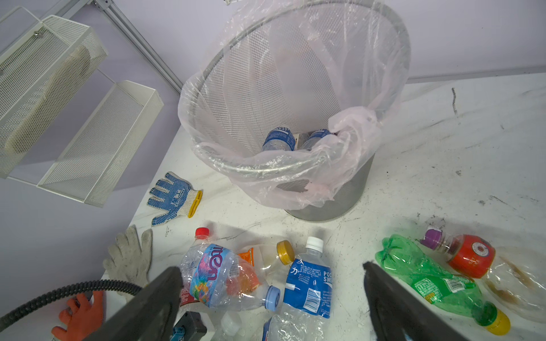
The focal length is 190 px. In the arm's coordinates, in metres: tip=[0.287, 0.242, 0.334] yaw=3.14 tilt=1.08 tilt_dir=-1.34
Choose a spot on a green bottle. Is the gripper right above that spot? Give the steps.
Green bottle: at (452, 291)
Spot straight below the gripper: (336, 288)
Error right in the image ≈ 0.154 m
Error up in the image ≈ -0.008 m
Image right, in the arm's axes = (cos(yaw), sin(yaw)) = (cos(3.14), sin(3.14)) = (-1.000, 0.002)
Image up, in the arm's axes = (-sin(yaw), cos(yaw)) = (-0.002, -1.000)
Move = error right × image right + error up × image up = 0.154 × (-1.000, 0.002) + (-0.008) × (-0.002, -1.000) = (-0.154, 0.008) m
Goal = tip + move = (0.287, 0.242) + (-0.154, 0.008) = (0.133, 0.250) m
Distance to move = √((-0.154)² + 0.008²) = 0.154 m
Lined up (within 0.02 m)? 0.154 ≥ 0.02, so no
